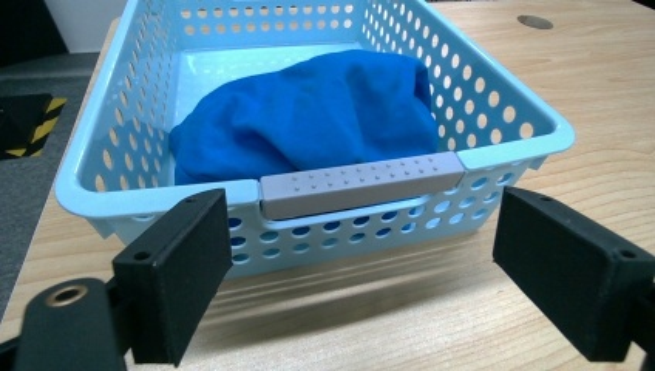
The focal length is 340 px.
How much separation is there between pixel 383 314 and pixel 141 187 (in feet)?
0.468

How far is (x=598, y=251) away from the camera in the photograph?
0.065 m

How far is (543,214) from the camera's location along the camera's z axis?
0.080 m

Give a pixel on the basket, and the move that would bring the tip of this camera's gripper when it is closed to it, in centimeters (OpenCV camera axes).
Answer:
(495, 116), offset (8.7, -4.7, 8.0)

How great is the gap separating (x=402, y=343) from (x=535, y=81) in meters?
0.325

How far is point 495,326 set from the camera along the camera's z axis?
17.3 cm

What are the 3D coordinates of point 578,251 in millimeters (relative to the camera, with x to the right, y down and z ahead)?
(53, 14, 70)

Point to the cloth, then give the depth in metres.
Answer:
(325, 116), 0.150 metres

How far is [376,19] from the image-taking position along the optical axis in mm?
330

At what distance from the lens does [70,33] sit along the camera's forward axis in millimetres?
1333

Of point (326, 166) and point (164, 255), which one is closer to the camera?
point (164, 255)

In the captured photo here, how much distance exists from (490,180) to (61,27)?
1714 millimetres

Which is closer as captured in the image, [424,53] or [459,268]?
[459,268]

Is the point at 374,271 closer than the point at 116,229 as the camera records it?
No

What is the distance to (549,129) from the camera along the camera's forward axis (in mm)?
159

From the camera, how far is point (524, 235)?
86 millimetres

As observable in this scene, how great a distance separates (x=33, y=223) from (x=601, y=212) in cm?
118.8

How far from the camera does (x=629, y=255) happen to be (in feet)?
0.210

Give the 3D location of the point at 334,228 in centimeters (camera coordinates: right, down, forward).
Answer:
(0.3, 2.1, 16.5)
